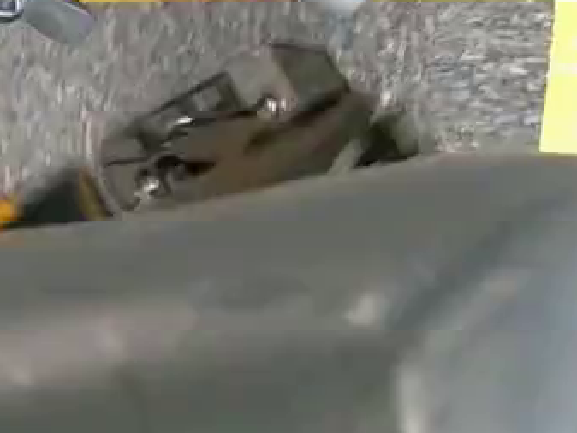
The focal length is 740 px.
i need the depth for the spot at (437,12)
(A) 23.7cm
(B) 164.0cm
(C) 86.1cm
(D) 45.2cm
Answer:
(A) 23.7cm
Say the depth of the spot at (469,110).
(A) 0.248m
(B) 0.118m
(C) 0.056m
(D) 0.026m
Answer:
(A) 0.248m
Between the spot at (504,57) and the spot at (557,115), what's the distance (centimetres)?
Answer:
2.6cm.
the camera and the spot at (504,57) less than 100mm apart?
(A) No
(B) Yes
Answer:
(A) No
